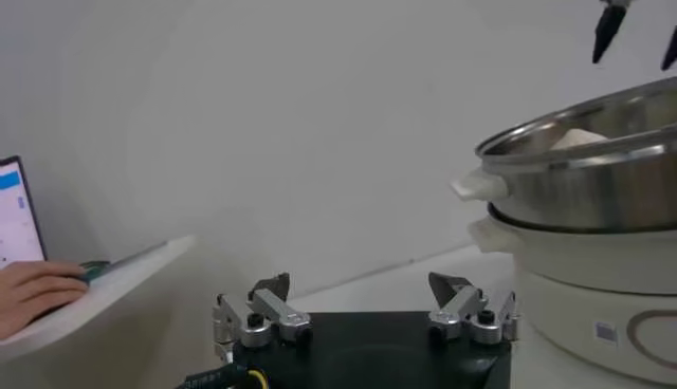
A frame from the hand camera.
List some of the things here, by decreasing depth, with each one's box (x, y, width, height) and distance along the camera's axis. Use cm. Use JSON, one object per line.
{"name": "laptop", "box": [0, 156, 45, 114], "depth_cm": 65.6}
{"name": "white food item", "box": [550, 129, 57, 21], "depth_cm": 41.9}
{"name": "white electric cooker", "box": [452, 78, 225, 307], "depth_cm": 27.3}
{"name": "stainless steel steamer pot", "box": [452, 78, 225, 155], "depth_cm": 24.7}

